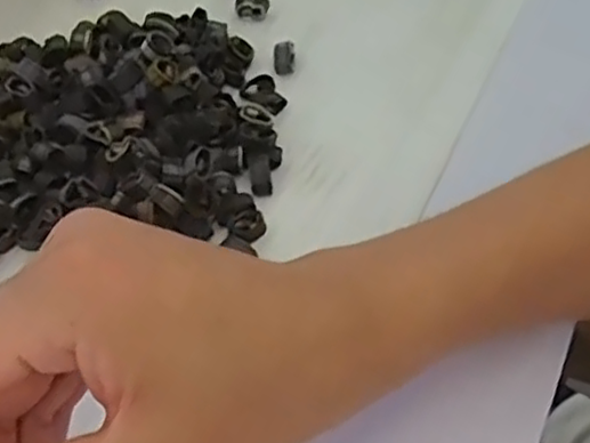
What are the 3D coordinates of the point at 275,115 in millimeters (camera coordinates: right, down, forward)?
(-10, -53, 385)

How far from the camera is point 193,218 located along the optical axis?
34.2cm

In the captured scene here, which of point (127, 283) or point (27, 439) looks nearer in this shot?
point (127, 283)

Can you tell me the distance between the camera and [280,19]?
43.6cm

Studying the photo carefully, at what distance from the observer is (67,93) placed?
0.373 m

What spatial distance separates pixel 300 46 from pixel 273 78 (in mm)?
28

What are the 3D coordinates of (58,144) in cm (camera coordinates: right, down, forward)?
(-11.3, -3.7, 36.2)

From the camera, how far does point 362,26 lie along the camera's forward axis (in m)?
0.433

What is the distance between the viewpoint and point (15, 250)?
0.349 meters

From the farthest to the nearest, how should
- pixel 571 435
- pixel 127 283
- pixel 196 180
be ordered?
pixel 571 435 > pixel 196 180 > pixel 127 283

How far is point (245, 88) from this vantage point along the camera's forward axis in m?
0.403

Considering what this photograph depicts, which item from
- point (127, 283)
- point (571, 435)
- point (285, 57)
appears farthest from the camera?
point (571, 435)

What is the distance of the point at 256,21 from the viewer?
17.01 inches

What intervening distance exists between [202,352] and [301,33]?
10.50 inches

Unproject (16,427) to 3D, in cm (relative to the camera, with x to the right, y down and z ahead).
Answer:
(-8.7, 6.4, 23.3)

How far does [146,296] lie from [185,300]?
0.040ft

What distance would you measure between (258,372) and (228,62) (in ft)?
0.754

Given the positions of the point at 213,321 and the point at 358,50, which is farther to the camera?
the point at 358,50

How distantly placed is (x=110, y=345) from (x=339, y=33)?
0.919ft

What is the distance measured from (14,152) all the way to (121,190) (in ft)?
0.200

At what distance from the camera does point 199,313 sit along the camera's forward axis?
0.673ft

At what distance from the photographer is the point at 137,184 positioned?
1.124ft

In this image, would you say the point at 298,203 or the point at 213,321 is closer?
the point at 213,321
